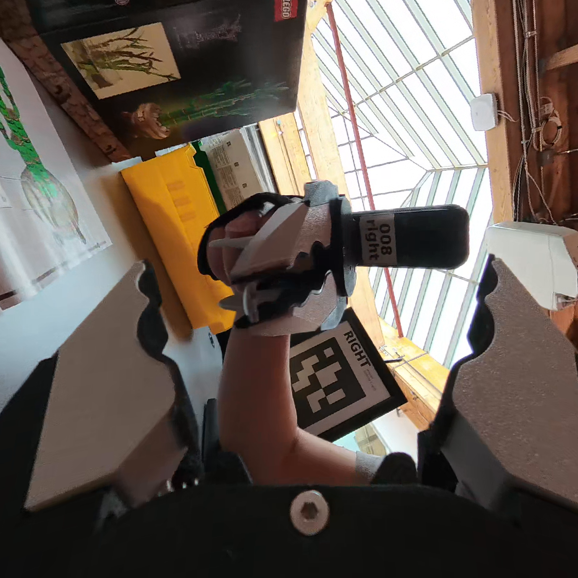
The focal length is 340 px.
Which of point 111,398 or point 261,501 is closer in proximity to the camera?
point 261,501

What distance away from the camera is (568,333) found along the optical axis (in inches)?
116.02

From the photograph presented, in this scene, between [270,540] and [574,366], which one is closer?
[270,540]

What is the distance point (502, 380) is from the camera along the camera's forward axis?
0.234 feet

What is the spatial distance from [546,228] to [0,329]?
8.619 ft

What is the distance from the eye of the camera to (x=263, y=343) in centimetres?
35.9

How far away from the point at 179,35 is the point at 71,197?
18.0 centimetres

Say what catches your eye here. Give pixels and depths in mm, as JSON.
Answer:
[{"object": "black Lego box", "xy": [178, 49], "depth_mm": 331}]

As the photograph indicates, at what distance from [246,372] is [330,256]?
0.606ft

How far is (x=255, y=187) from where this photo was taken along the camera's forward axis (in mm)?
840

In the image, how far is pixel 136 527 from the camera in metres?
0.05

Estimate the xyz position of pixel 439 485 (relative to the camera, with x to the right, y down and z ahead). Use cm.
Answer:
(6.4, 8.3, 14.0)

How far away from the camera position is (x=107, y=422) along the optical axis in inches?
2.82

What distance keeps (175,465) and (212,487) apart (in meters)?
0.03

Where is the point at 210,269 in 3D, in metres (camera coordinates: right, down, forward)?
(-0.054, -0.015, 0.246)

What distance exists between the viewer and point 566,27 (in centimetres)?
211.5

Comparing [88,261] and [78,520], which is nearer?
[78,520]

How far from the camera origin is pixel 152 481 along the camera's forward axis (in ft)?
0.23
